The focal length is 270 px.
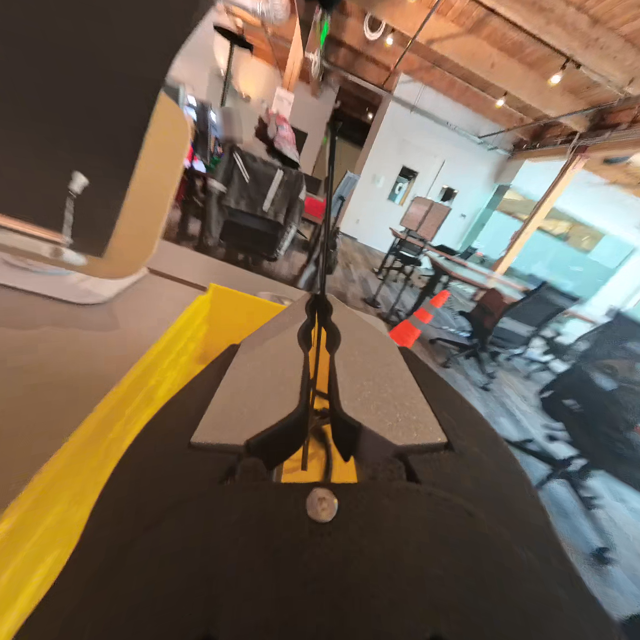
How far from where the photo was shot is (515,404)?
234.9cm

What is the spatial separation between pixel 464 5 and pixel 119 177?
5294mm

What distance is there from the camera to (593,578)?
3.989 ft

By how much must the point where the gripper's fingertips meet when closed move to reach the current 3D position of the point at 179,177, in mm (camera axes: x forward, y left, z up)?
(182, 175, 164)

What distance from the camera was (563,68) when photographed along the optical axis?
11.323ft

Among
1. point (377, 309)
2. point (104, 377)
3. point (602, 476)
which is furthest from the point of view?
point (377, 309)

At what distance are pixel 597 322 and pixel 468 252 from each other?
2466 mm

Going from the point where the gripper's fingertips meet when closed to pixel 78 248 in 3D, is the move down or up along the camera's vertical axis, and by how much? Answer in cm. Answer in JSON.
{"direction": "up", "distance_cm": 6.5}

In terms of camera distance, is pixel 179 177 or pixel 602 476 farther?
pixel 602 476

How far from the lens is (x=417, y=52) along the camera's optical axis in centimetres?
458.0

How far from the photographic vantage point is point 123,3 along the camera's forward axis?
12.76 inches

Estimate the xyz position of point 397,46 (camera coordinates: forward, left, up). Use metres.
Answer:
(4.548, -1.318, 4.638)

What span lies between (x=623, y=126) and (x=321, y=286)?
20.823ft

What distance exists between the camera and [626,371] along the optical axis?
1.290 meters

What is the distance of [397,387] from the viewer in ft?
0.258

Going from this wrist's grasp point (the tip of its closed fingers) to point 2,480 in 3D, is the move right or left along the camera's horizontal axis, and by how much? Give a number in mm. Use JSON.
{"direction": "left", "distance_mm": 222}

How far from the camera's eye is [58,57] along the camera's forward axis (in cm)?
29.8

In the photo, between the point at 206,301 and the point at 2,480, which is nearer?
the point at 2,480

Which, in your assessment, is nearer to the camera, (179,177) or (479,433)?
(479,433)

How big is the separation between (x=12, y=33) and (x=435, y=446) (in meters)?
0.537

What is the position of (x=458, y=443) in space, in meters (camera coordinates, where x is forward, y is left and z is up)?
(0.064, -0.033, -0.030)

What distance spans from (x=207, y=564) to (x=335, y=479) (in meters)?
0.269

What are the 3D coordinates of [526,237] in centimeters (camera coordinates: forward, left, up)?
(498.8, -383.0, 153.9)

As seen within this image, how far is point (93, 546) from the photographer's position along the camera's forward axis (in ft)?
0.156

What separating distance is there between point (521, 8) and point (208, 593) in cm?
483.8

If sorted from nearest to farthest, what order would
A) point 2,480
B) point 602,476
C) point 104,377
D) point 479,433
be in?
point 479,433 → point 2,480 → point 104,377 → point 602,476

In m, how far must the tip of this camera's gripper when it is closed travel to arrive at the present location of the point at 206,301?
0.203
